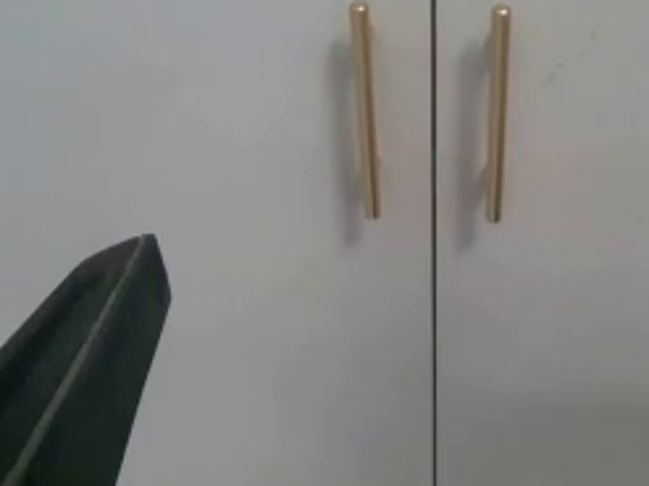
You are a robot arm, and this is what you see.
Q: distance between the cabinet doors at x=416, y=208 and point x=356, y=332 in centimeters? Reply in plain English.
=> Around 13 centimetres, point to point.
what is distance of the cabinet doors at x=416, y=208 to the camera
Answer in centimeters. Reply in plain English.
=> Roughly 58 centimetres.
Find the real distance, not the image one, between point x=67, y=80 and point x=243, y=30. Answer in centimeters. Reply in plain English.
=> I get 12 centimetres.
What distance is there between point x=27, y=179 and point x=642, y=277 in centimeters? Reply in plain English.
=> They're about 44 centimetres apart.
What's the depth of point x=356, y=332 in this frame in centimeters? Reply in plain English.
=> The depth is 66 centimetres.
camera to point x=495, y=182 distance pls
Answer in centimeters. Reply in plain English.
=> About 53 centimetres from the camera.
